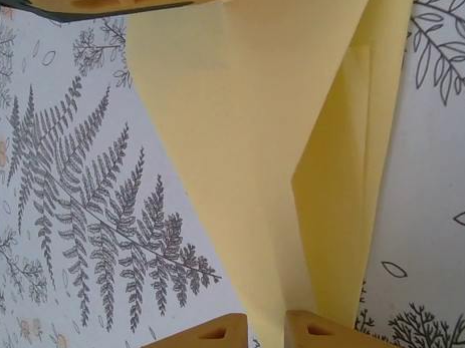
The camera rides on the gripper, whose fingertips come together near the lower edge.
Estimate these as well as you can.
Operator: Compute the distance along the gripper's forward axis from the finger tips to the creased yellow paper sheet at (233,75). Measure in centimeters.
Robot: 4.2 cm in the pointing direction.
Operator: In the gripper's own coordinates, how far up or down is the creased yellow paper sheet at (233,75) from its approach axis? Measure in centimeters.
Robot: It's 5.2 cm up.
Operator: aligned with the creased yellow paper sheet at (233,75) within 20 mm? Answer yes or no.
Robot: no
